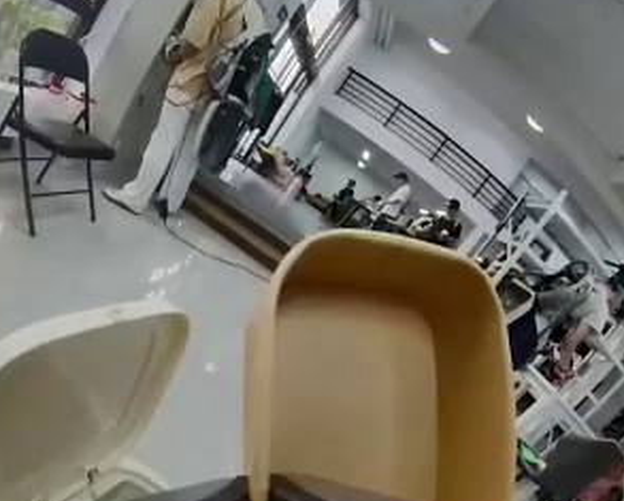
Query: Looking at this photo, would you say the point at [397, 325] is nearer to the camera than the point at [9, 122]? Return a boolean.
Result: True
Query: Calculate the distance from the point at [397, 325] to the point at [37, 186]. Give it in cm.
Result: It's about 190.5 centimeters.
Query: How far off is the point at [69, 233] from the point at [9, 122] in cm?
Result: Roughly 53.9 centimeters.
Query: is the point at [37, 186] nearer to camera compared to the point at [367, 408]
Return a boolean.
Result: False
Query: Checking: how far is the point at [67, 231] from my camera right now in cm?
Result: 118.2 centimeters or so.
